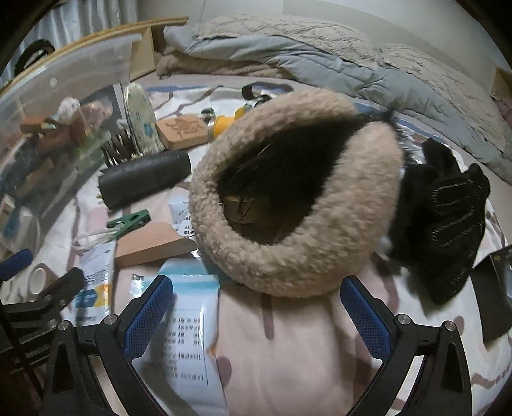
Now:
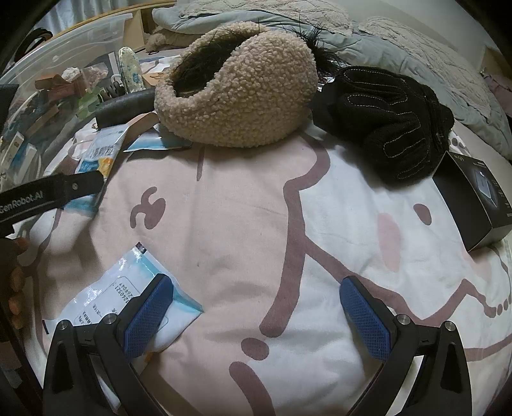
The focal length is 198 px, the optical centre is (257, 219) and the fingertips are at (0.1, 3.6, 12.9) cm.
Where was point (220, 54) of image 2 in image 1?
[289, 151]
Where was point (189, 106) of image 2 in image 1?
[264, 269]
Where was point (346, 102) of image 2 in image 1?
[434, 241]
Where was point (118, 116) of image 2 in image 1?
[130, 190]
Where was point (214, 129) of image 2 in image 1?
[296, 293]
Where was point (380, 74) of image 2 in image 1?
[458, 184]
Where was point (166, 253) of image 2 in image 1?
out of view
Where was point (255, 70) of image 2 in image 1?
[366, 223]
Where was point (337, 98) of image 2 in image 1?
[421, 227]
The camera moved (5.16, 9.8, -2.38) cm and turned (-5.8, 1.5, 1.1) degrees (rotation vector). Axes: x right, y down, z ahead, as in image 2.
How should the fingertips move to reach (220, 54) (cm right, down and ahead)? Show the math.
In image 1: (289, 151)
Lens distortion: too large to triangulate
Estimated depth ≈ 13.2 cm
Right of the camera ≈ -3.5 cm
Down from the camera ≈ -15.2 cm
From the fingertips = (right, down, depth) − fingertips = (-3.5, -15.2, 13.2) − (0.1, 3.6, 12.9) = (-3.6, -18.8, 0.3) cm
Would closing now pinch that exact spot? no
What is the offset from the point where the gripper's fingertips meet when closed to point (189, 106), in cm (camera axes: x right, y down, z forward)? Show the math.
In image 1: (264, 269)
Lens distortion: too large to triangulate
Estimated depth ≈ 12.2 cm
Right of the camera ≈ -5.0 cm
Down from the camera ≈ -8.3 cm
From the fingertips = (right, down, depth) − fingertips = (-5.0, -8.3, 12.2) − (0.1, 3.6, 12.9) = (-5.1, -11.9, -0.7) cm
Would closing now pinch that exact spot? no
